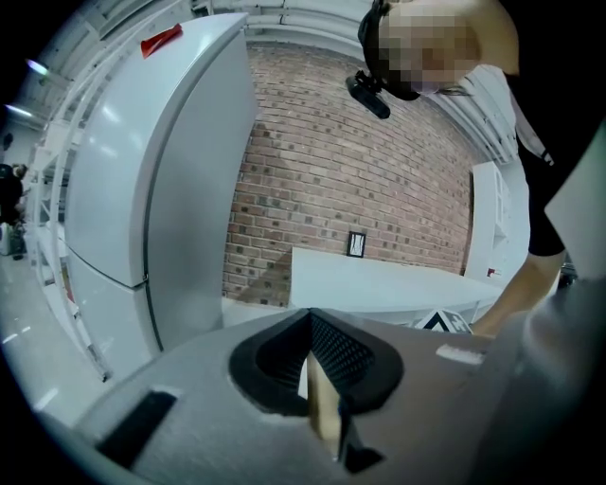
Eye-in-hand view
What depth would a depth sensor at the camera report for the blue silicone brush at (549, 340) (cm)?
can't see any blue silicone brush

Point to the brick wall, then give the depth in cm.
(360, 179), 83.6 centimetres

